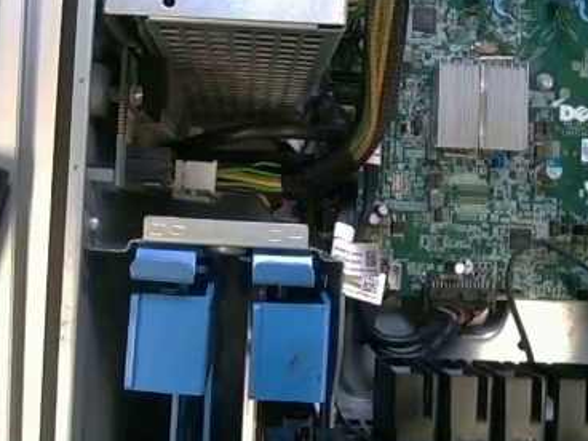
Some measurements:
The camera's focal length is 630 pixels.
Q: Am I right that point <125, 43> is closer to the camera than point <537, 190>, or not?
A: Yes.
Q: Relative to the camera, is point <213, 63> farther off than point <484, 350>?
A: No.
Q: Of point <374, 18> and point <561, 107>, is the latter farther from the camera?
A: Yes.
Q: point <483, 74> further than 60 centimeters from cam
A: No.
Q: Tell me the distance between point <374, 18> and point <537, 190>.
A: 13.6 centimeters.
